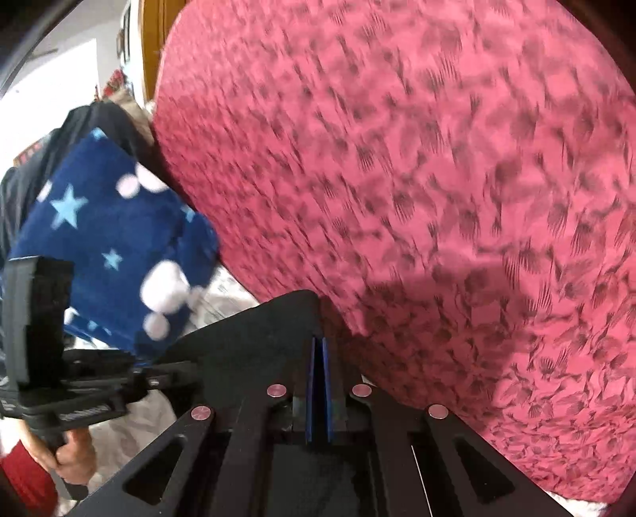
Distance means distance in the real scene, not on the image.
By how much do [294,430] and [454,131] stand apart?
0.365 ft

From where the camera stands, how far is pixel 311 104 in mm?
102

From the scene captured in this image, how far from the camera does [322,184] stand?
0.128 m

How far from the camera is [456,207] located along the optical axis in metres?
0.082

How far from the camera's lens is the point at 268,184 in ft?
0.525

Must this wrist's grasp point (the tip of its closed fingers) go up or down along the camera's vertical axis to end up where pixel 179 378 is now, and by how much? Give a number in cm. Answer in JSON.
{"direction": "down", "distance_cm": 4.1}

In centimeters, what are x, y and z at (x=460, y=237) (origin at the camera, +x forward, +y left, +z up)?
(8.7, -5.7, 1.6)

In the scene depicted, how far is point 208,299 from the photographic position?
279mm

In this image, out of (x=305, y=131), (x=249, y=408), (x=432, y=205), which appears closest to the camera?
(x=249, y=408)

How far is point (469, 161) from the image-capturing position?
2.70 inches

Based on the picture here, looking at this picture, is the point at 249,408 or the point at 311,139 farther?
the point at 311,139

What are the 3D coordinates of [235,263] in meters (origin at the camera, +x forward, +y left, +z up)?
(0.280, 0.100, 0.015)

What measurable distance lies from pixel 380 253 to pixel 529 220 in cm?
7.6

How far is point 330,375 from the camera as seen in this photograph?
3.37 inches

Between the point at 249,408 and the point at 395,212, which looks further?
the point at 395,212

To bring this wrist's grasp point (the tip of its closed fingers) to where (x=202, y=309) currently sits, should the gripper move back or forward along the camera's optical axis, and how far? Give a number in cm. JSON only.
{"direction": "forward", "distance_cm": 14.2}

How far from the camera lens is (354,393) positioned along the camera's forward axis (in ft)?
0.253

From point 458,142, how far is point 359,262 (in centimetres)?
8.5

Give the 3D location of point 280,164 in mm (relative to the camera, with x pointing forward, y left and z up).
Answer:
(142, 25, 70)

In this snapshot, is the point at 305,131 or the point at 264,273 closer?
the point at 305,131

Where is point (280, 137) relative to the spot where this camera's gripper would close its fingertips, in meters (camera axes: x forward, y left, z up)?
(0.000, 0.025, 0.119)

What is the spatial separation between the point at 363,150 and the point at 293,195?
62mm

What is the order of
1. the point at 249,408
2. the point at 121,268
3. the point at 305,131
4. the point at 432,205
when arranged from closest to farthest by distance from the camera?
the point at 249,408, the point at 432,205, the point at 305,131, the point at 121,268

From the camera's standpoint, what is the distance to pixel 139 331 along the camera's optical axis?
0.758 ft

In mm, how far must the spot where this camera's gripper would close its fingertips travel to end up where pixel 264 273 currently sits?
124

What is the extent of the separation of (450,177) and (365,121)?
43mm

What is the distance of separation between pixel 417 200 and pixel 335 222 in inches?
2.12
